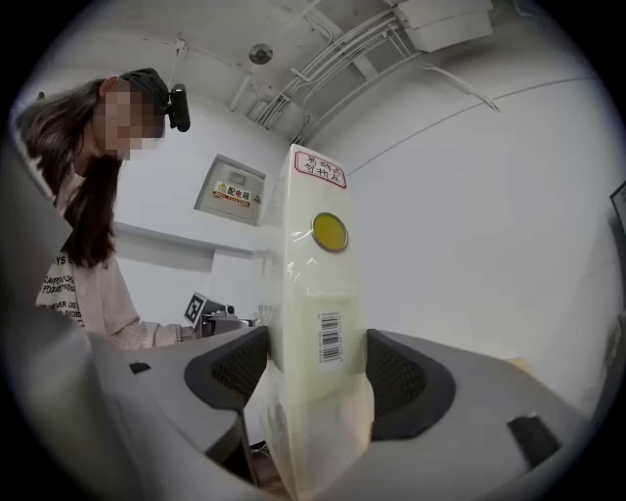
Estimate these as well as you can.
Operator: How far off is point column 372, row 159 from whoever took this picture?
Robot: 37.1 in.
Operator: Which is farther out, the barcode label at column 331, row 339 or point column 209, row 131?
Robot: Point column 209, row 131.
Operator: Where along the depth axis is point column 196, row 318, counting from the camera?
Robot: 8.9 in.
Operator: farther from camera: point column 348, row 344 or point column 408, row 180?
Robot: Point column 408, row 180.
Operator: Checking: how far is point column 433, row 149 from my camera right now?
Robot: 24.9 in.
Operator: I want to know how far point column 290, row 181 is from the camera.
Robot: 4.1 in.
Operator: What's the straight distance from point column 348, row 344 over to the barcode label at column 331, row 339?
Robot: 0.6 in.
